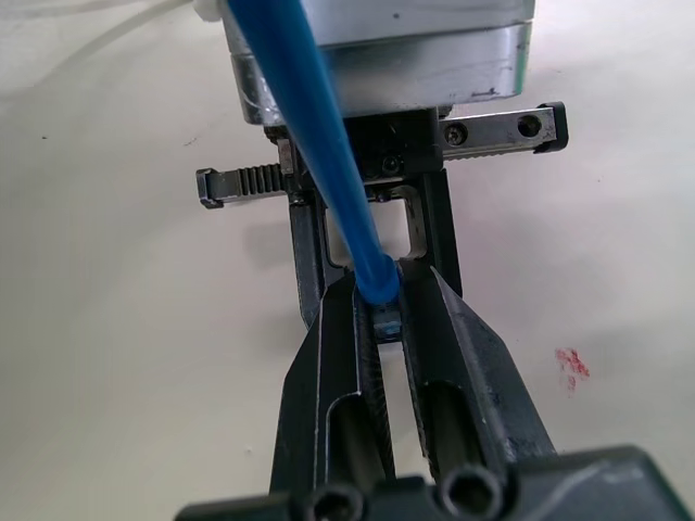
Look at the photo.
> Which is further into the scene, the surface at (512, 25) or the surface at (338, 282)?
[a] the surface at (512, 25)
[b] the surface at (338, 282)
b
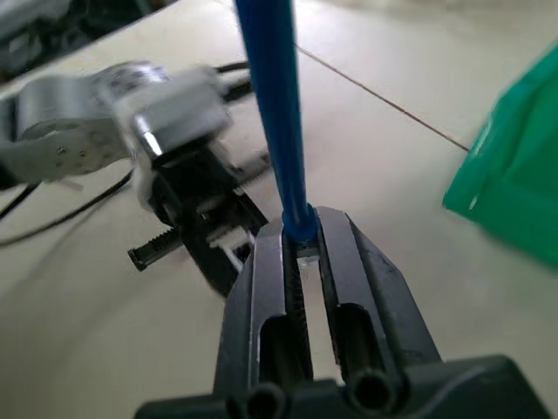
> Which is further into the scene, the surface at (512, 37) or the surface at (112, 285)?
[a] the surface at (512, 37)
[b] the surface at (112, 285)
a
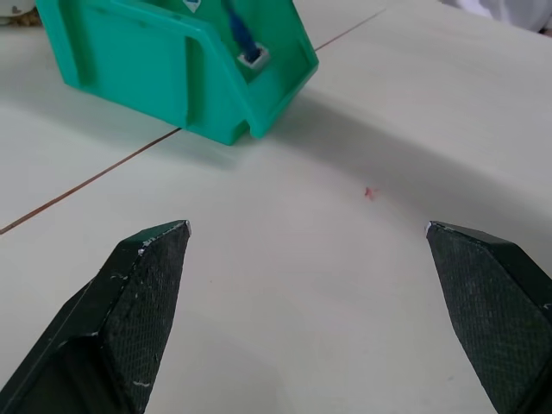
> Which is further into the scene, the surface at (500, 335) or the surface at (36, 200)?
[a] the surface at (36, 200)
[b] the surface at (500, 335)
a
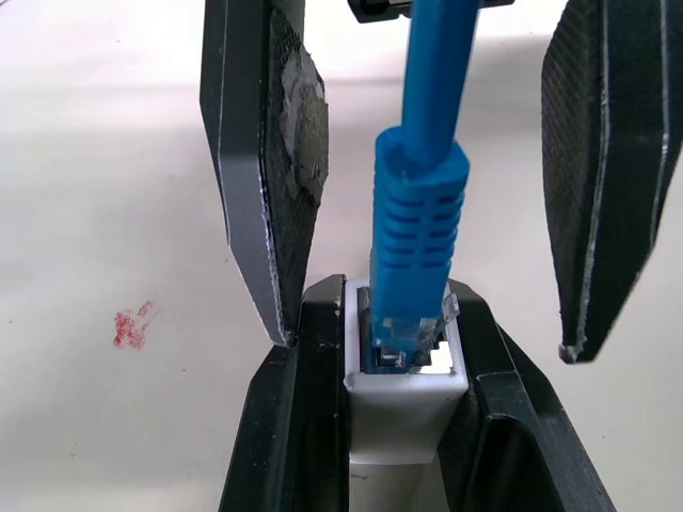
> Which is further into the scene, the surface at (304, 78) or the surface at (170, 440)?
[a] the surface at (170, 440)
[b] the surface at (304, 78)
a
